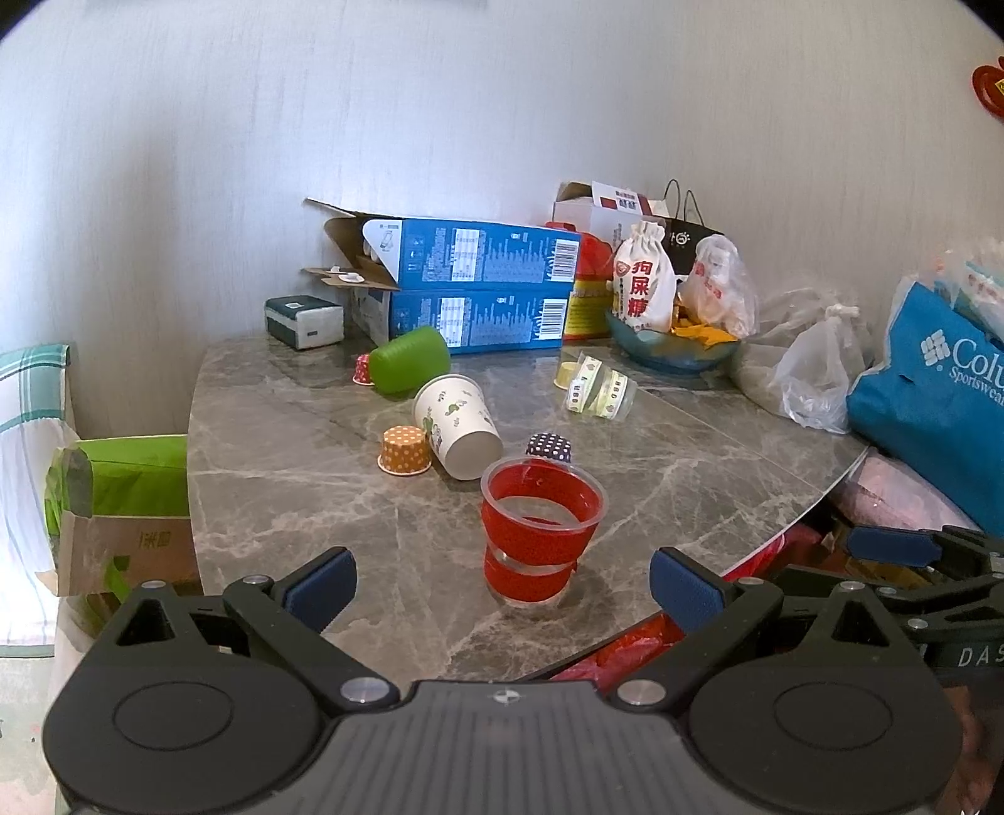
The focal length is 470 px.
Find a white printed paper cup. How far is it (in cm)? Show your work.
Pixel: (457, 424)
Opposite edges: (430, 444), (487, 409)
Size in pixels = √((487 − 430)² + (444 − 409)²) = 67 px
Real size ≈ 5.7 cm
Depth = focal length × real size / size in pixels = 470 × 5.7 / 67 = 40.0 cm
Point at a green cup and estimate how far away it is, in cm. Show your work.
Pixel: (411, 360)
Opposite edges: (373, 382), (446, 346)
Size in pixels = √((446 − 373)² + (382 − 346)²) = 81 px
Real size ≈ 9.6 cm
Depth = focal length × real size / size in pixels = 470 × 9.6 / 81 = 55.7 cm
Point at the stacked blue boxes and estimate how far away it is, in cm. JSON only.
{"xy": [477, 292], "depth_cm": 65.9}
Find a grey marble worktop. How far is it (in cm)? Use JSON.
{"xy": [302, 489], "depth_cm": 35.7}
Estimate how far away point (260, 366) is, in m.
0.59
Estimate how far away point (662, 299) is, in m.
0.68
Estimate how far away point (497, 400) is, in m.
0.56
